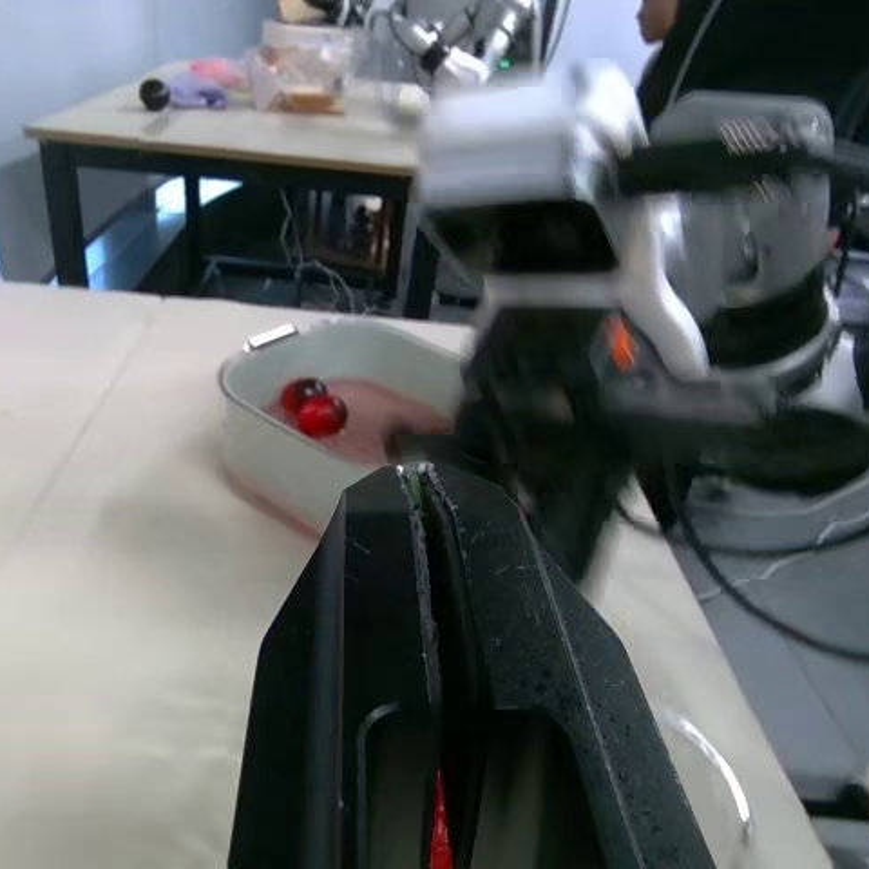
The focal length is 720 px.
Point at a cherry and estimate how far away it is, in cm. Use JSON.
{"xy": [310, 388], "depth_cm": 46.5}
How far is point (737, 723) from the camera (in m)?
0.349
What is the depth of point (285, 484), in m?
0.405
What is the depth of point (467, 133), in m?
0.146
